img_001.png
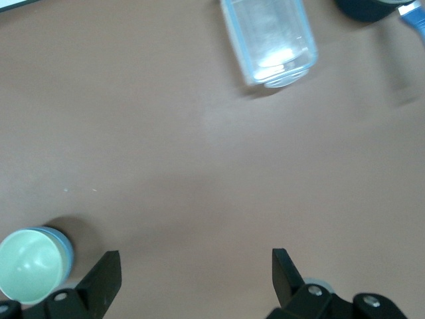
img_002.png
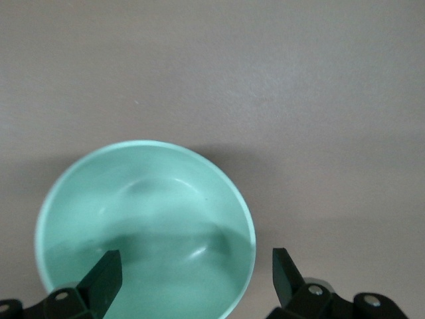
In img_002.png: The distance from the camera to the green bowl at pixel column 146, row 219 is 0.199 meters.
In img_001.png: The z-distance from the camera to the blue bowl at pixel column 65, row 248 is 0.502 meters.
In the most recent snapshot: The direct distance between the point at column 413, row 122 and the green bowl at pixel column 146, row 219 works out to 0.221 meters.
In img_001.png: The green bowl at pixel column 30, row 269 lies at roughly 0.509 meters from the camera.
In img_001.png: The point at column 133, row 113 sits 0.527 meters from the camera.
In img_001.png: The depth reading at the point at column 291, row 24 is 0.480 meters.
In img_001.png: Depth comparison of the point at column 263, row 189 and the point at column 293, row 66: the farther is the point at column 263, row 189.
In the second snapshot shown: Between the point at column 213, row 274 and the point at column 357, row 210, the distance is 0.125 meters.
